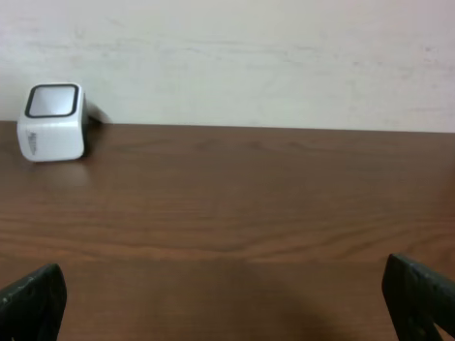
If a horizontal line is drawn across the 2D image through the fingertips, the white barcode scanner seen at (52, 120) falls above it.
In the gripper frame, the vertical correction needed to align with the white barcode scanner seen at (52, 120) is 4.7cm down.
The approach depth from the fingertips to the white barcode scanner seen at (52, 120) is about 36.9cm.
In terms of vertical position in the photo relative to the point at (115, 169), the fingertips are further down.
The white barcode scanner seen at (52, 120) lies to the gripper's left.
